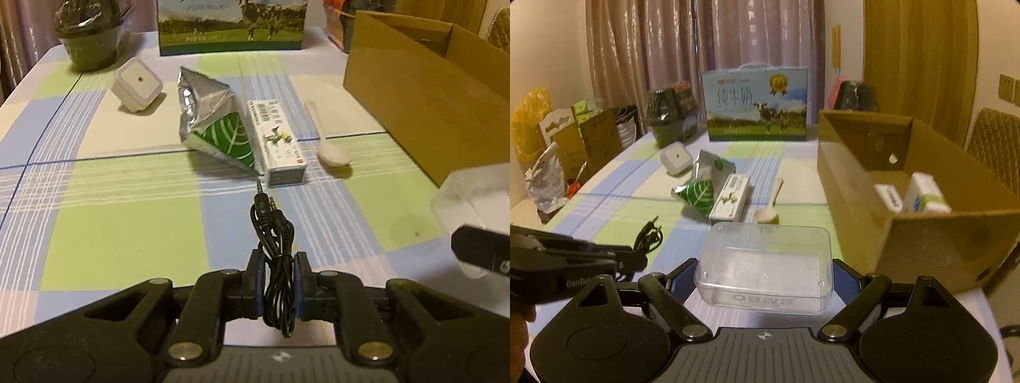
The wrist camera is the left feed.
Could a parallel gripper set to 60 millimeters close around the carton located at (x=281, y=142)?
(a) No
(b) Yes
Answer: (b)
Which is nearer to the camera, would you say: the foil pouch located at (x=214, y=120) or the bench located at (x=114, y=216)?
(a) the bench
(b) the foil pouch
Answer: (a)
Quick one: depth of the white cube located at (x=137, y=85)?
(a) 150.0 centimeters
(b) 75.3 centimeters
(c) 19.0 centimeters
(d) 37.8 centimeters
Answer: (d)
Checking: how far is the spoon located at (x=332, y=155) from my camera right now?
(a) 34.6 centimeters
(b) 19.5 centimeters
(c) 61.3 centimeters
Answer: (a)
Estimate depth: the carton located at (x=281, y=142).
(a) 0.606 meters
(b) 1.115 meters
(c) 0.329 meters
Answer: (c)
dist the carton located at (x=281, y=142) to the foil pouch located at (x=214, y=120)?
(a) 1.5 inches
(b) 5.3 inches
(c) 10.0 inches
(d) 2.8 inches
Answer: (d)
